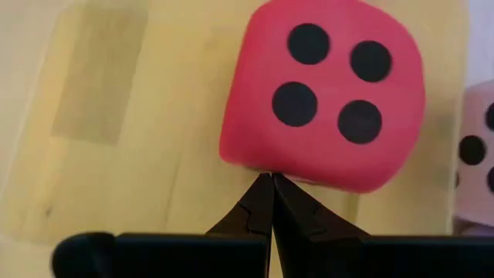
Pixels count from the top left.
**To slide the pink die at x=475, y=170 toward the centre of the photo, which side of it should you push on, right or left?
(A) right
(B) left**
A

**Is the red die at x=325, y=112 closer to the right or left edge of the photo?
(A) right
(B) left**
A

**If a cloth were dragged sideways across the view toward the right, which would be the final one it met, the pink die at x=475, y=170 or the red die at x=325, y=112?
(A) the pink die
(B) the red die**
A

